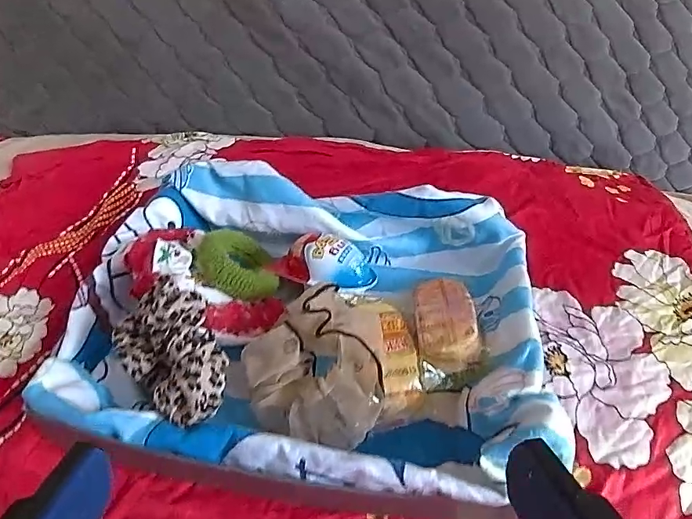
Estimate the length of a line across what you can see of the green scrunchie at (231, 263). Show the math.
Actual span ≈ 6.0 cm
Opposite edges: (199, 242), (276, 288)
Apparent span = sqrt((276 - 199)^2 + (288 - 242)^2) = 90 px
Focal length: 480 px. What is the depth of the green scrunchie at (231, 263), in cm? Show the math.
Depth = focal length * actual span / apparent span = 480 * 6.0 / 90 = 32.0 cm
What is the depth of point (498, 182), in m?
0.444
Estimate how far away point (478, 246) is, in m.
0.344
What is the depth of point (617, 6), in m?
0.425
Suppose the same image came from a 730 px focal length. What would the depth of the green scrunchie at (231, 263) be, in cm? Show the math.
Depth = focal length * actual span / apparent span = 730 * 6.0 / 90 = 48.7 cm
